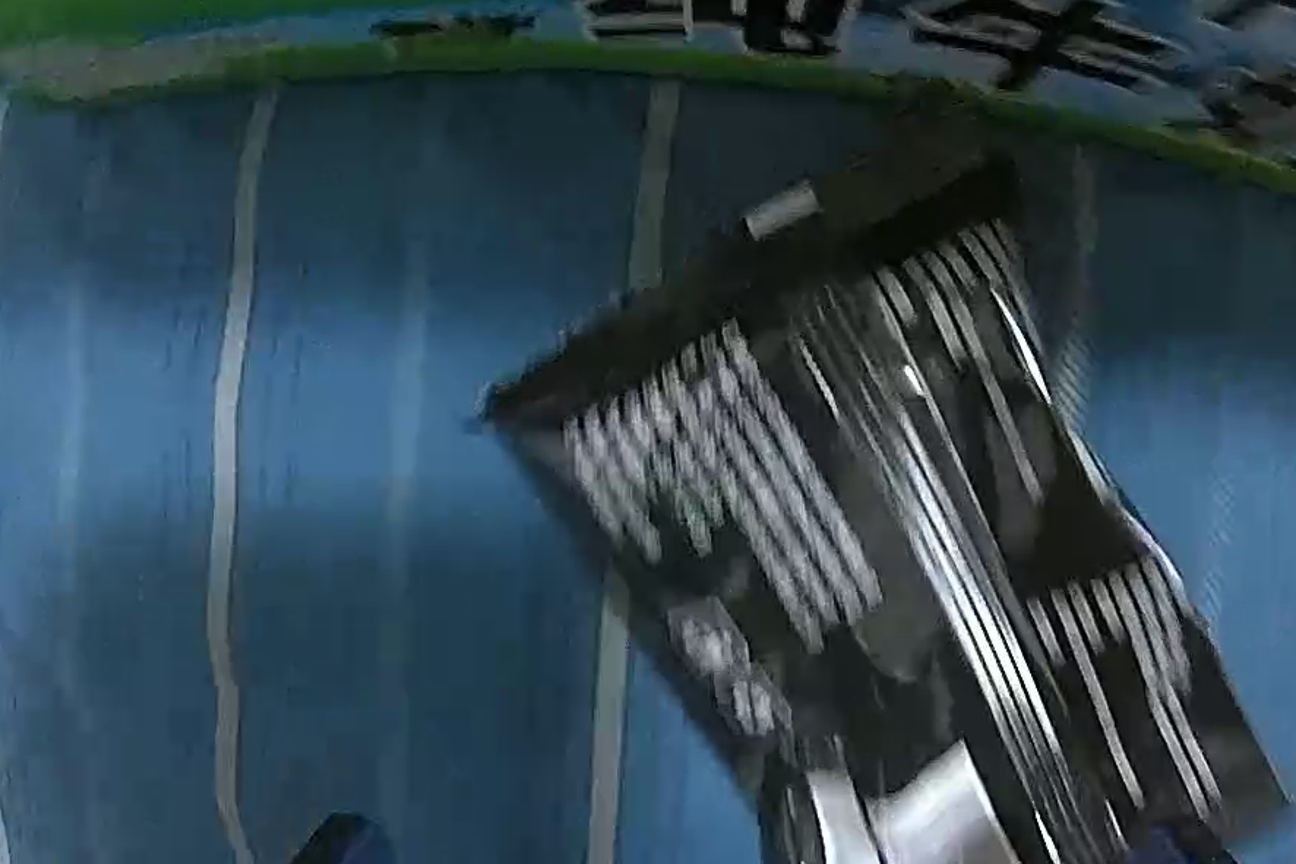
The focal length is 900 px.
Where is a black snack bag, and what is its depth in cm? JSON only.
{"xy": [895, 588], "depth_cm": 12.2}
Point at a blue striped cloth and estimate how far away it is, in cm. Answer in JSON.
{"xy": [164, 556], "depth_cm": 11.4}
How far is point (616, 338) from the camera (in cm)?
11.6
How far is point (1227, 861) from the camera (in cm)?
8.7
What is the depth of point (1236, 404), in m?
0.124
